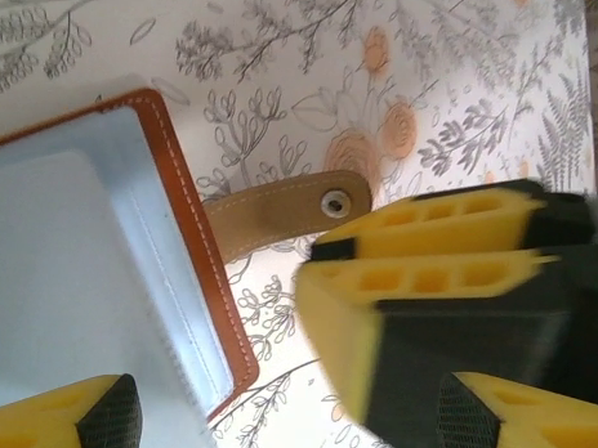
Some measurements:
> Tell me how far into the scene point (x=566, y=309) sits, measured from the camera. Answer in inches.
About 3.7 in
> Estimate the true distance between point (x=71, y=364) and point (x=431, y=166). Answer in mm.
About 198 mm
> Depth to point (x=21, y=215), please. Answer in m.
About 0.110 m
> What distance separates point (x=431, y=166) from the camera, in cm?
About 26.2 cm
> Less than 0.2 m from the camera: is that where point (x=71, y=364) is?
Yes
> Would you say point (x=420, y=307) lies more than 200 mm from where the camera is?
No
